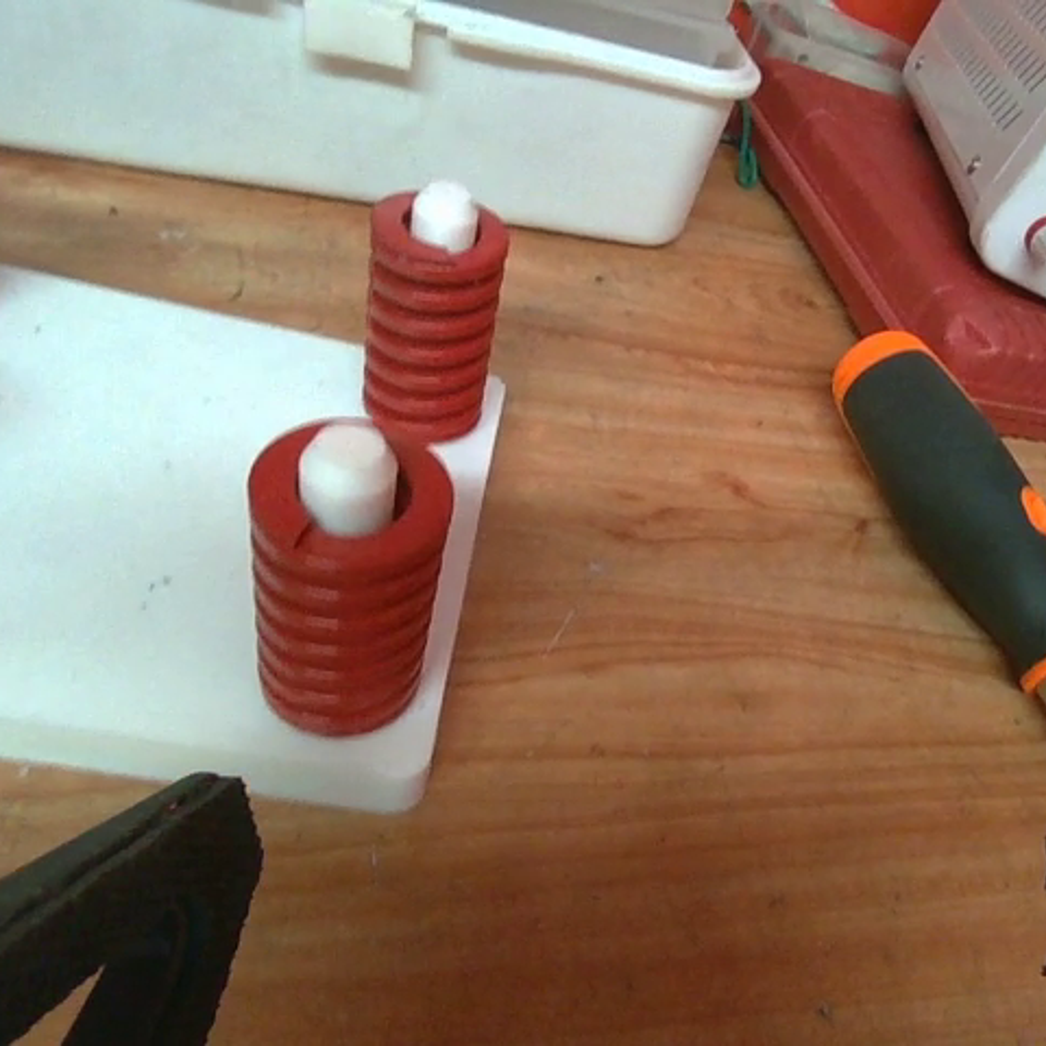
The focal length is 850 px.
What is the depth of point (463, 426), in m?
0.209
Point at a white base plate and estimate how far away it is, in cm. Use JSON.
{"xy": [116, 412], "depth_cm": 19.0}
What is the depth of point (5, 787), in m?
0.146
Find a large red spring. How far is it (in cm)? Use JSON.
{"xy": [343, 604], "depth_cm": 12.6}
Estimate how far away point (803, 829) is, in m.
0.184
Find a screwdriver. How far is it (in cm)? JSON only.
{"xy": [964, 502], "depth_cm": 23.4}
